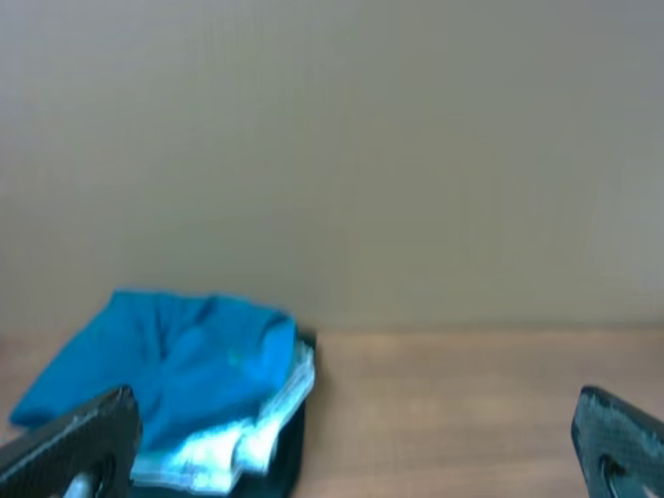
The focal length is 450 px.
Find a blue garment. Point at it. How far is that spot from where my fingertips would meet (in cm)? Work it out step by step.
Where the fingertips would meet: at (356, 409), depth ~ 9.5 cm
Blue garment: at (198, 350), depth ~ 50.6 cm
Ahead = object depth - fingertip depth = 50.6 - 9.5 = 41.1 cm
Right of the fingertips ~ -18.3 cm
Down from the fingertips ~ 8.0 cm
Straight-line distance = sqrt(ahead**2 + right**2 + down**2) = sqrt(41.1**2 + (-18.3)**2 + 8.0**2) = 45.7 cm
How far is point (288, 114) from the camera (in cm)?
51.9
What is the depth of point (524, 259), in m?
0.66
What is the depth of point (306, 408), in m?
0.57
